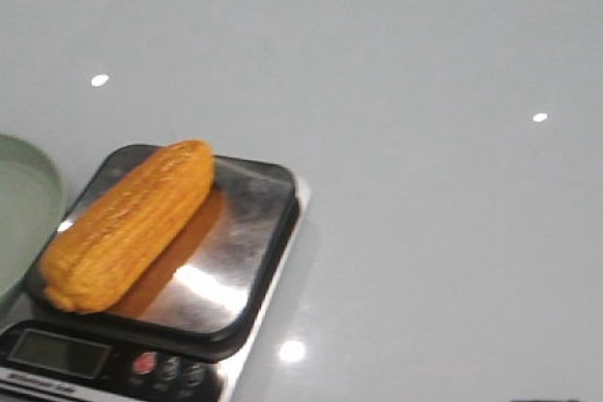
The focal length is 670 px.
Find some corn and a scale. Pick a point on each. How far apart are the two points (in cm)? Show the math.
Corn: pixel (92, 264), depth ≈ 35.2 cm
Scale: pixel (167, 350), depth ≈ 37.5 cm
Offset in the image plane ≈ 5.9 cm
Depth offset = 37.5 - 35.2 = 2.3 cm
Distance = sqrt(offset in the image plane^2 + depth offset^2) = sqrt(5.9^2 + 2.3^2) = 6.3 cm
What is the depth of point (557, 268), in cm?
42.2
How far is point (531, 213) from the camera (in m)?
0.45
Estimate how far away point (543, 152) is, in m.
0.49
